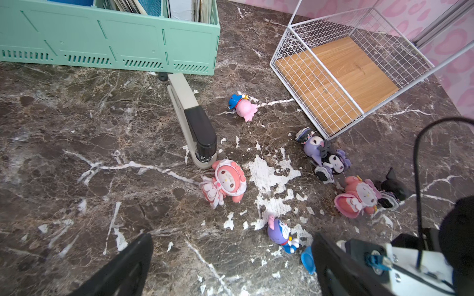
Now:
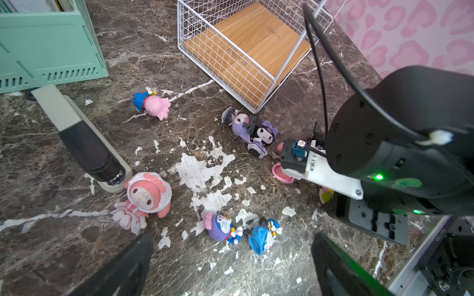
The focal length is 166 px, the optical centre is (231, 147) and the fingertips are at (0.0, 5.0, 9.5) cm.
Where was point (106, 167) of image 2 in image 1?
[212, 146]
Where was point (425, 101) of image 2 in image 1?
out of view
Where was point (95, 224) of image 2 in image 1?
[183, 188]
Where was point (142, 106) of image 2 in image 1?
[234, 106]
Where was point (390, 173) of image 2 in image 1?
out of view
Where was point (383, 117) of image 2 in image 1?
out of view
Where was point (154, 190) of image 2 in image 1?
[236, 177]
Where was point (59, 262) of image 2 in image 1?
[155, 206]
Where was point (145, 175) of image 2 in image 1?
[232, 162]
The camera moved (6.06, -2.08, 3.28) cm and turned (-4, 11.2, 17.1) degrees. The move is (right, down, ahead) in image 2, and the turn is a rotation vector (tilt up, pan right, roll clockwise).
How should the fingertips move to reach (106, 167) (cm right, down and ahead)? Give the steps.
Match in image 1: (212, 146)
Lens distortion: small
Corrected for the turn = (212, 146) rotated by (4, -11.2, -17.1) degrees = (177, 145)
Shift in x = 177 − 106 = 71 px
Pixels from centre = 177 − 231 = -54 px
Depth = (focal length × move right − pixels from centre × move ahead) ÷ shift = (166 × 6.06 − (-54) × 3.28) ÷ 71 = (1005.96 − (-177.12)) ÷ 71 = 1183.08 ÷ 71 = 16.7 cm
Right of the camera = (x − centre x) × depth ÷ focal length = (106 − 231) × 16.7 ÷ 166 = -12.6 cm
Down from the camera = (y − centre y) × depth ÷ focal length = (167 − 147) × 16.7 ÷ 166 = 2.0 cm
From the fingertips = (right, down, depth) − fingertips = (-12.6, 2.0, 16.7) − (0.0, 5.0, 9.5) = (-12.6, -3.0, 7.2) cm
Between the fingers? no
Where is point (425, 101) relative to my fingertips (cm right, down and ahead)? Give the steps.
Match in image 1: out of view, so can't triangulate
Estimated depth ≈ 8.0 cm
Right of the camera ≈ 9.4 cm
Down from the camera ≈ -2.0 cm
From the fingertips = (right, down, depth) − fingertips = (9.4, -2.0, 8.0) − (0.0, 5.0, 9.5) = (9.4, -7.0, -1.5) cm
Between the fingers? no
